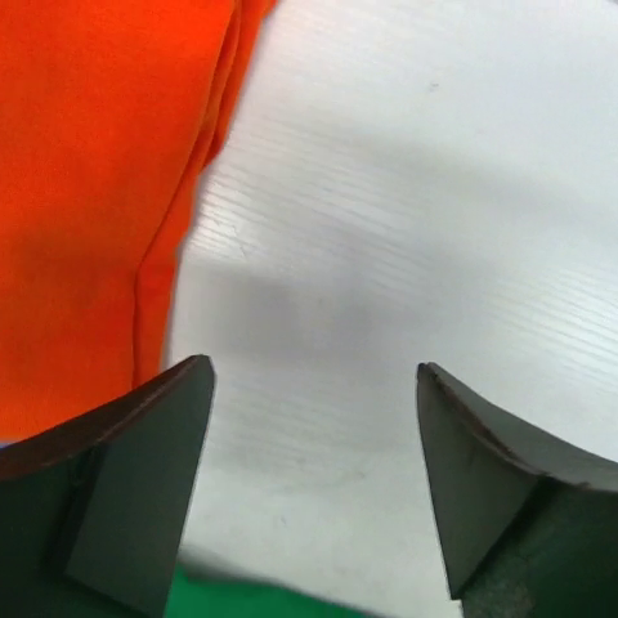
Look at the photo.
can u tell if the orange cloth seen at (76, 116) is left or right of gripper left
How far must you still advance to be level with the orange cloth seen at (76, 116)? 6.8 centimetres
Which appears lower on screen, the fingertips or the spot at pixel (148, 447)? the spot at pixel (148, 447)
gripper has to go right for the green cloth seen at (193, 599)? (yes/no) no
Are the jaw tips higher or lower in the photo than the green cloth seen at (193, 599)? higher
